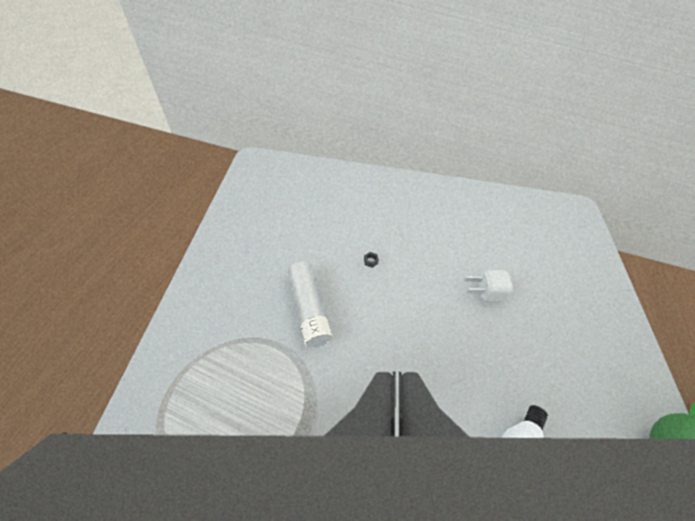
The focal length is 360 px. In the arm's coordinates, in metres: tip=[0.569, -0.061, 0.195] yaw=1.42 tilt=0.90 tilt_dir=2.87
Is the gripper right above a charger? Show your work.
Charger: pixel (492, 286)
Where the gripper would land if lowered straight down: (366, 452)
Offset right in the picture ≈ 0.102 m
Offset up in the picture ≈ 0.129 m
Picture right, in the arm's axes = (cos(yaw), sin(yaw)) = (cos(1.42), sin(1.42)) = (0.150, 0.989)
Picture up, in the arm's axes = (-sin(yaw), cos(yaw)) = (-0.989, 0.150)
Move = offset right × picture right + offset up × picture up = 0.102 × (0.150, 0.989) + 0.129 × (-0.989, 0.150) = (-0.112, 0.120) m
New position = tip + move = (0.569, -0.061) + (-0.112, 0.120) = (0.457, 0.059) m
Length of the move = √((-0.112)² + 0.120²) = 0.164 m
Lined up (within 0.02 m)? 0.164 ≥ 0.02, so no
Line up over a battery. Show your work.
Battery: pixel (308, 305)
Where the gripper would land if lowered straight down: (366, 452)
Offset right in the picture ≈ -0.051 m
Offset up in the picture ≈ 0.097 m
Picture right, in the arm's axes = (cos(yaw), sin(yaw)) = (cos(1.42), sin(1.42)) = (0.150, 0.989)
Picture up, in the arm's axes = (-sin(yaw), cos(yaw)) = (-0.989, 0.150)
Move = offset right × picture right + offset up × picture up = -0.051 × (0.150, 0.989) + 0.097 × (-0.989, 0.150) = (-0.104, -0.036) m
New position = tip + move = (0.569, -0.061) + (-0.104, -0.036) = (0.465, -0.097) m
Length of the move = √((-0.104)² + (-0.036)²) = 0.110 m
Lined up before the move (within 0.02 m)? 0.110 ≥ 0.02, so no
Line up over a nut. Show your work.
Nut: pixel (370, 256)
Where the gripper would land if lowered straight down: (366, 452)
Offset right in the picture ≈ -0.005 m
Offset up in the picture ≈ 0.165 m
Picture right, in the arm's axes = (cos(yaw), sin(yaw)) = (cos(1.42), sin(1.42)) = (0.150, 0.989)
Picture up, in the arm's axes = (-sin(yaw), cos(yaw)) = (-0.989, 0.150)
Move = offset right × picture right + offset up × picture up = -0.005 × (0.150, 0.989) + 0.165 × (-0.989, 0.150) = (-0.164, 0.020) m
New position = tip + move = (0.569, -0.061) + (-0.164, 0.020) = (0.405, -0.041) m
Length of the move = √((-0.164)² + 0.020²) = 0.165 m
Lined up before the move (within 0.02 m)? 0.165 ≥ 0.02, so no
